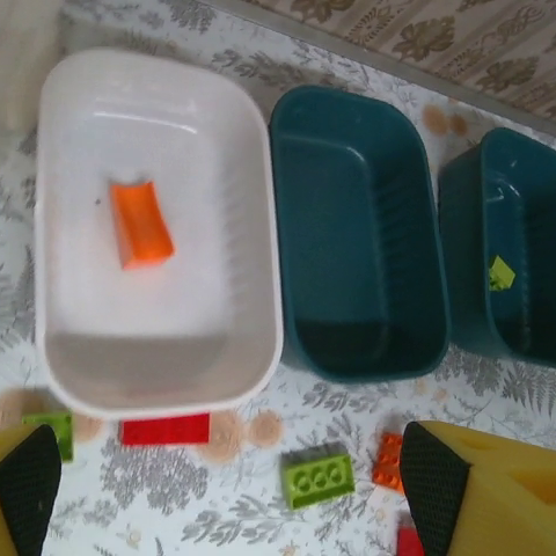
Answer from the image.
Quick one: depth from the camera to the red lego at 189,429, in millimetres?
326 millimetres
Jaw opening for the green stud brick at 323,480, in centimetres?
3.1 centimetres
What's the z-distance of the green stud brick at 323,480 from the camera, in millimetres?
372 millimetres
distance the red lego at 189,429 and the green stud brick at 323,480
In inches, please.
5.2 inches
